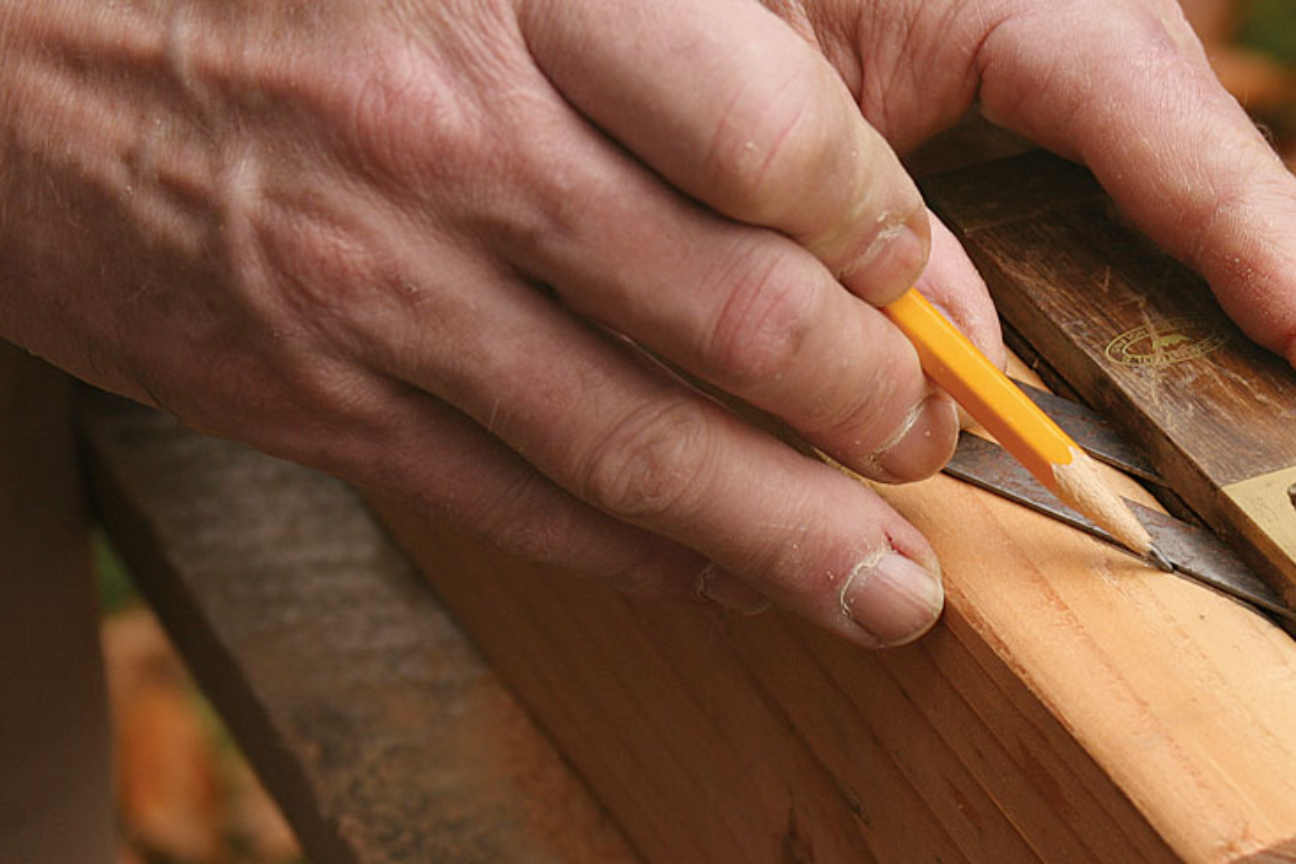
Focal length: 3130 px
- Does the yellow pencil measure less than 2 centimeters from side to side? (yes/no)
- Yes.
- If I'm looking through this camera, how far away is the yellow pencil?
- 46.3 centimeters.
